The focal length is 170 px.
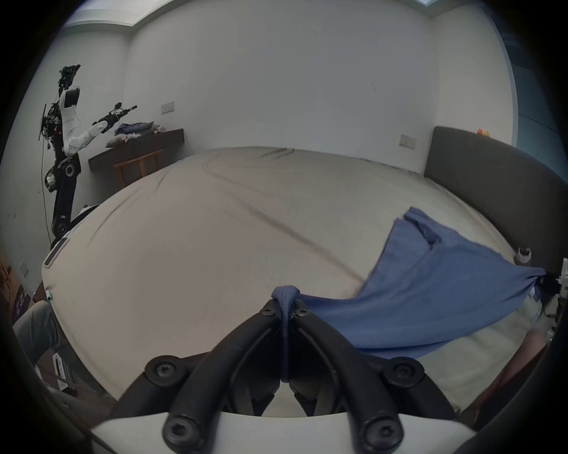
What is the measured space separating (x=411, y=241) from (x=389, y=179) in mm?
606

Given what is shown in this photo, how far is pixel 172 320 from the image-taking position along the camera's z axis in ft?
0.562

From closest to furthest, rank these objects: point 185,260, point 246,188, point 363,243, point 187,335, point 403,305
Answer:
point 187,335
point 403,305
point 185,260
point 363,243
point 246,188

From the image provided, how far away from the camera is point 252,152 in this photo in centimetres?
107.6

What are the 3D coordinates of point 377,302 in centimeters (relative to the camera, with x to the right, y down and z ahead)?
(13.3, 10.8, 20.2)

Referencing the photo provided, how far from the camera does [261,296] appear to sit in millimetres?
221

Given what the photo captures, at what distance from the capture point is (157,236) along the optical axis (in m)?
0.309

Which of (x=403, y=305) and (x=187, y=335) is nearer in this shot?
(x=187, y=335)

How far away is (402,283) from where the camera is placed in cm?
23.1

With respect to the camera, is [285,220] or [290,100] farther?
[290,100]

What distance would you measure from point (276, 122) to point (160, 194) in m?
1.030

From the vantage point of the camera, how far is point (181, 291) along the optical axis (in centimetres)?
21.2

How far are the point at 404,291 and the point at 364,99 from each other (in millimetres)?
1381

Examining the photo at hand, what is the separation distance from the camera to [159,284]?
213 millimetres

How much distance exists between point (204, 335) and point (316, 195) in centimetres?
45.6

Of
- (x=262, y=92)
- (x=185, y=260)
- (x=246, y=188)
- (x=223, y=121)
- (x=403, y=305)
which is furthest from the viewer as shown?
(x=223, y=121)

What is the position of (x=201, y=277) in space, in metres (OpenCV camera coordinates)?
(-0.132, 0.079, 0.240)

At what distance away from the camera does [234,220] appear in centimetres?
37.4

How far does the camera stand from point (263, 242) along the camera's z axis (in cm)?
31.6

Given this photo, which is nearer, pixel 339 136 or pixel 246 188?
pixel 246 188

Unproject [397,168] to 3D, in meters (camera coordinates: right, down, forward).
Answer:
(0.927, -0.485, 1.123)

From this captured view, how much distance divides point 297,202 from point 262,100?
109.8cm

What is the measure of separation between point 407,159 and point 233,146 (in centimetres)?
151.6
